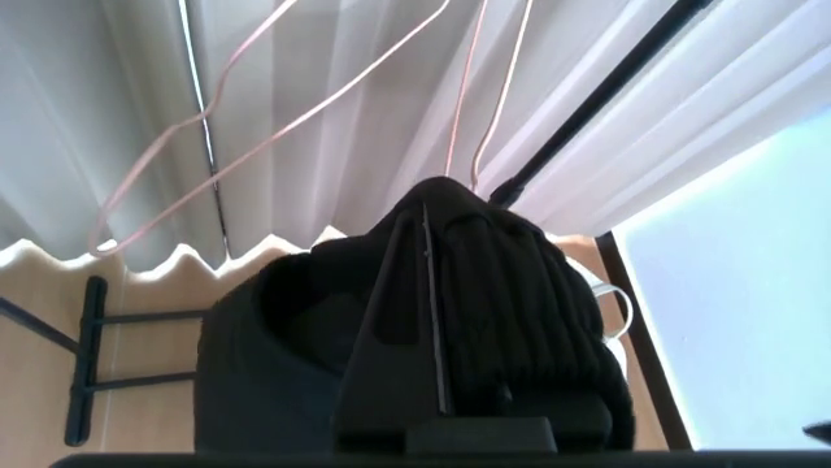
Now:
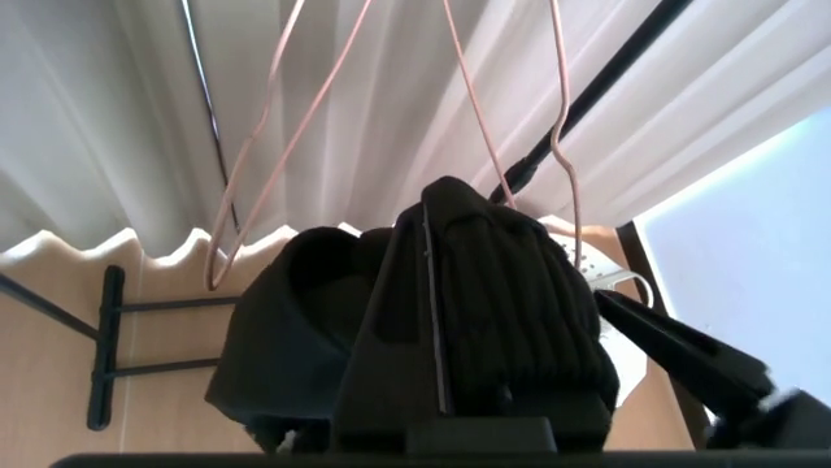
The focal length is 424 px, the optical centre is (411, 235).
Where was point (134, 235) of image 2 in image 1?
[117, 247]
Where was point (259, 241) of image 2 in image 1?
[246, 253]
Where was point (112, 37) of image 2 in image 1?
[104, 50]
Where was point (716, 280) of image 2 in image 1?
[693, 290]
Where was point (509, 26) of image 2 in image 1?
[497, 47]
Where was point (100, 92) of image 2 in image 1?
[89, 104]
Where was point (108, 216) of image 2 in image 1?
[91, 226]
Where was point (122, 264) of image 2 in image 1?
[105, 275]
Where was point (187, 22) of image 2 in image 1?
[181, 37]
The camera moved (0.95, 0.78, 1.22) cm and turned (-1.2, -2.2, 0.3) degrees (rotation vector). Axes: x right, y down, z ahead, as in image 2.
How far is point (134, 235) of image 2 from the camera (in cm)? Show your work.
Match in image 1: (117, 247)
Lens distortion: small
With the camera's turn undone = (117, 247) rotated by (1.2, 2.2, -0.3) degrees = (141, 239)
Shift in x = 141 - 134 = 7 px, too small to triangulate
Depth by eye ≈ 116.8 cm
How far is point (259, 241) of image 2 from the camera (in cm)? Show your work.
Match in image 1: (246, 253)
Lens distortion: small
With the camera's turn undone = (246, 253) rotated by (1.2, 2.2, -0.3) degrees = (265, 245)
Shift in x = 265 - 259 = 6 px, too small to triangulate
Depth by eye ≈ 122.4 cm
